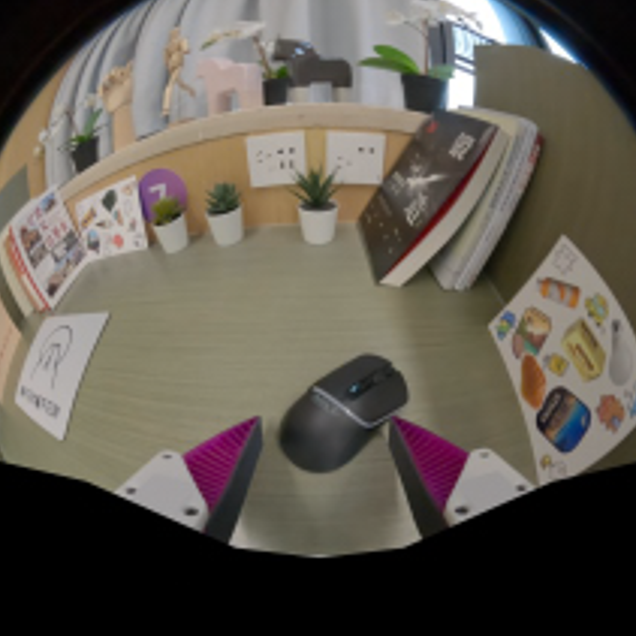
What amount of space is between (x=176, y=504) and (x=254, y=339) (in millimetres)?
204

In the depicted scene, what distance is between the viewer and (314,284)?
1.037 ft

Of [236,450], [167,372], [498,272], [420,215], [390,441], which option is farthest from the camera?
[498,272]

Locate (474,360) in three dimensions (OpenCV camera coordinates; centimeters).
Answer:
(16.0, 4.3, 23.4)

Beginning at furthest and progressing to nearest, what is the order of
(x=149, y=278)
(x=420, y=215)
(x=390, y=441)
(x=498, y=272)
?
(x=149, y=278), (x=498, y=272), (x=420, y=215), (x=390, y=441)

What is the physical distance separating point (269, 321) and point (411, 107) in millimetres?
404

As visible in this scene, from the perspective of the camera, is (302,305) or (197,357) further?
(302,305)

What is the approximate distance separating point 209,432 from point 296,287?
190mm

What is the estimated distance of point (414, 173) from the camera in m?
0.28

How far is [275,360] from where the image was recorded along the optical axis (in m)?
0.24

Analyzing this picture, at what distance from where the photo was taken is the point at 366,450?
0.598ft

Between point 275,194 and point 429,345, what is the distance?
1.043ft

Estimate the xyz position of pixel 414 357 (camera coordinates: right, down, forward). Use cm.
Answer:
(9.3, 3.8, 24.0)

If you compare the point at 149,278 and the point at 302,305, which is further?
the point at 149,278

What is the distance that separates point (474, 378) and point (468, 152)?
0.23 metres

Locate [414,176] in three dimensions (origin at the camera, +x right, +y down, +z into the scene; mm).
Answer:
(122, -181, 285)

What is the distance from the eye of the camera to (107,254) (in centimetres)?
41.1

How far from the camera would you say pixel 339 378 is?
19.3 centimetres

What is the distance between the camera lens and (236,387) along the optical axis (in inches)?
8.76

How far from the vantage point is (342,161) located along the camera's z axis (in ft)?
1.12

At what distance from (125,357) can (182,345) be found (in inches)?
3.21

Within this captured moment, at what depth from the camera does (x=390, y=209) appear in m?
0.32

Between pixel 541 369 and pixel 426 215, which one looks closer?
pixel 541 369
